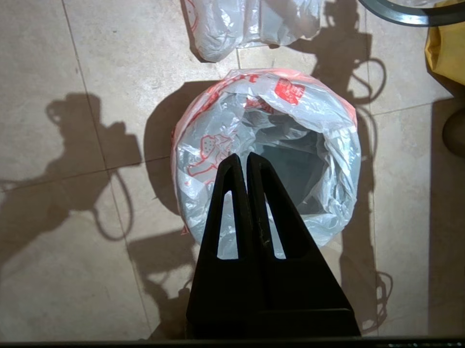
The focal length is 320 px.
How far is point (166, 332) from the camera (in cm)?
75.2
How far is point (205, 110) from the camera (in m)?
0.380
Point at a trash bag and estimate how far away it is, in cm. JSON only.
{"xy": [289, 104], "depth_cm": 37.8}
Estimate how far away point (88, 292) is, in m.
0.701
